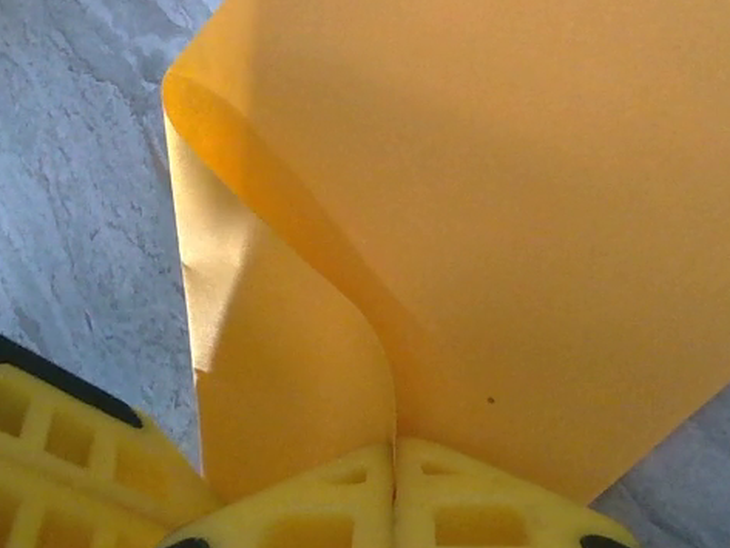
What's the z-distance of the paper at (556, 181) from the camera (mm)?
Answer:
80 millimetres
What's the depth of the spot at pixel (168, 453) in this frame (mm)?
Answer:
110 millimetres
What is the distance between the spot at pixel (533, 295) and the paper at (556, 181), measured point to point (mm)?
Answer:
16 millimetres
Distance between the spot at pixel (625, 127) and the spot at pixel (693, 249) please
Report lengths in mm.
Answer:
17 millimetres
Can you estimate how far the spot at pixel (19, 269) is from the spot at pixel (238, 184) (mm)?
Answer:
73 millimetres
Give the depth of the spot at pixel (693, 249) relative to the camera. Report lengths in mm.
Answer:
73 millimetres
Quick one: depth of the spot at pixel (533, 295) (mm)?
Answer:
83 millimetres
Identify the one closer to the camera: the spot at pixel (19, 269) or the spot at pixel (93, 533).
Answer:
The spot at pixel (93, 533)
